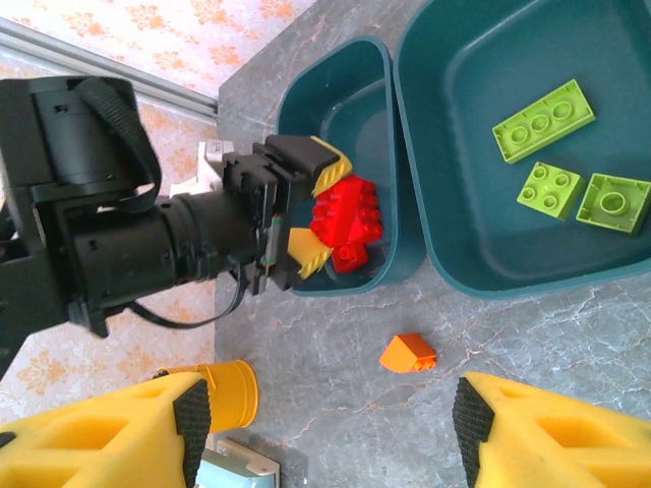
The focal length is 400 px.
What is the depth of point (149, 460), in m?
0.065
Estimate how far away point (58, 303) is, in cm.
19.0
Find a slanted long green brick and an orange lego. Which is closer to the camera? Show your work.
Slanted long green brick: pixel (564, 111), depth ~ 28.5 cm
Orange lego: pixel (408, 355), depth ~ 33.7 cm
Compare the depths: 28.5 < 33.7
Answer: slanted long green brick
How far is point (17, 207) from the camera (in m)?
0.177
